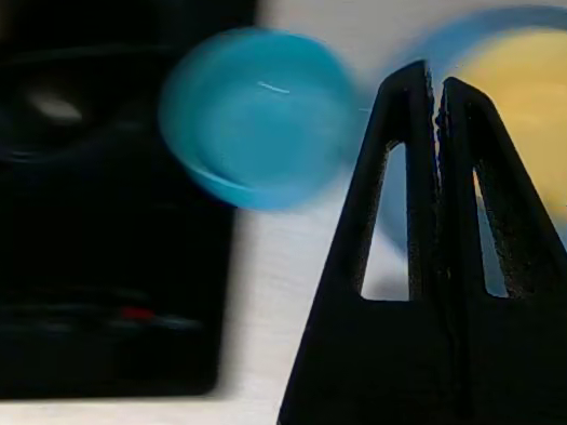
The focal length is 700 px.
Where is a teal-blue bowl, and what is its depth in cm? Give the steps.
Pixel: (256, 116)
Endpoints: (189, 172), (339, 59)
Apparent size = √((339 − 189)² + (172 − 59)²) = 188 px
True size ≈ 11.7 cm
Distance = focal length × true size / apparent size = 700 × 11.7 / 188 = 43.6 cm
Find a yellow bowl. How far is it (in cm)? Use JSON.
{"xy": [563, 116], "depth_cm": 43.1}
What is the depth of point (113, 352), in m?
0.413
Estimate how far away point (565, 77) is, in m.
0.428
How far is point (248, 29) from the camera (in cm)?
52.0
